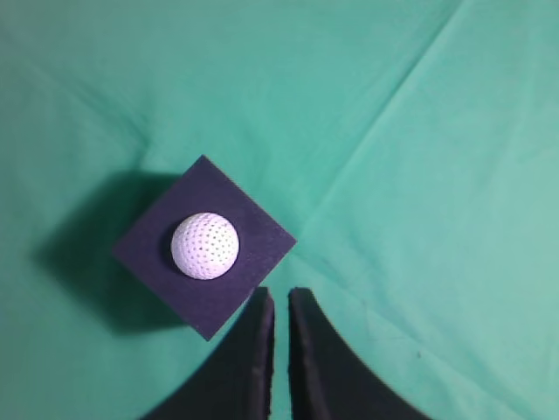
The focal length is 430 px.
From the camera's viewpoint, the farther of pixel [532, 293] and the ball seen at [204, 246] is pixel [532, 293].
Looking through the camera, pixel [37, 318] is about 33.4cm away.
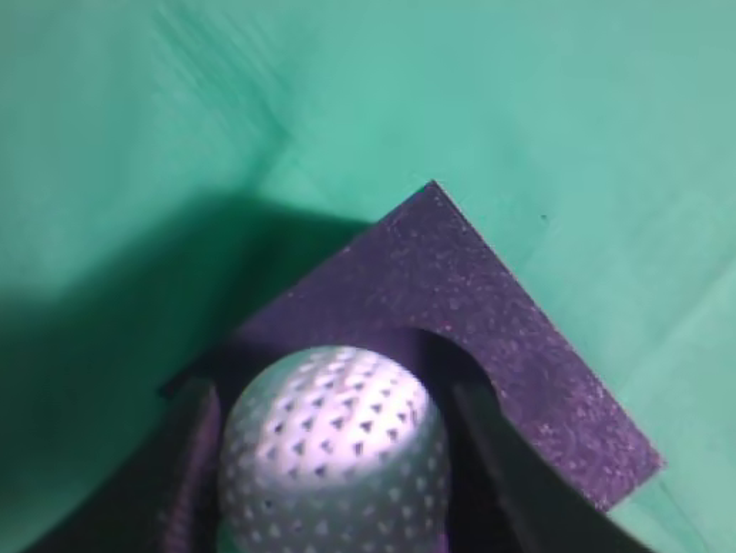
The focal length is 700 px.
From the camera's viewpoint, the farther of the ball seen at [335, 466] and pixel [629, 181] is pixel [629, 181].
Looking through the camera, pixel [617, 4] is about 26.9cm away.
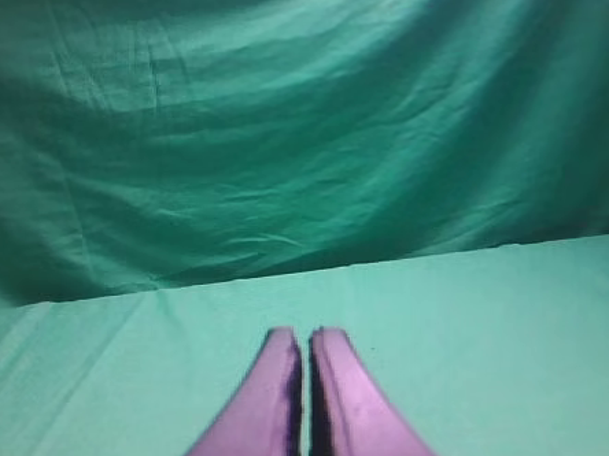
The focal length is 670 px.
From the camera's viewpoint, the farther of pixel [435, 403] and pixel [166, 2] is pixel [166, 2].
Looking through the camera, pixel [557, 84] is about 63.1cm away.
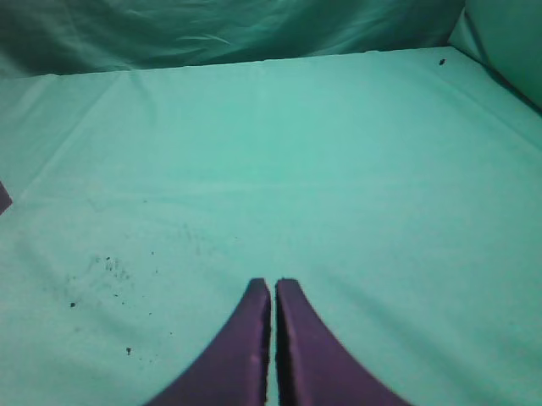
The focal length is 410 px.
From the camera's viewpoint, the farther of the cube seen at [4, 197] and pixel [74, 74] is pixel [74, 74].
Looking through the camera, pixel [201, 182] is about 40.3cm away.
